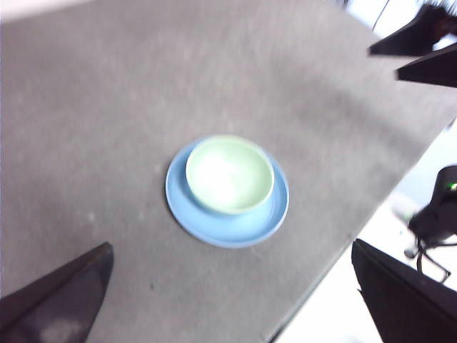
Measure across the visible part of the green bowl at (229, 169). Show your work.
True span ≈ 14.1 cm
Edges: (186, 174), (273, 174)
Apparent span = 273 − 186 = 87 px
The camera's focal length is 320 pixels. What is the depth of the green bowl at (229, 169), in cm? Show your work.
Distance from the camera = focal length × true span / apparent span = 320 × 14.1 / 87 = 51.9 cm
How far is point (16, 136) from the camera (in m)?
0.526
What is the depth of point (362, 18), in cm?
96.9
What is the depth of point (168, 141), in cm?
58.2
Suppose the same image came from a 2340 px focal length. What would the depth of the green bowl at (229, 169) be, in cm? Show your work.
Distance from the camera = focal length × true span / apparent span = 2340 × 14.1 / 87 = 379.2 cm
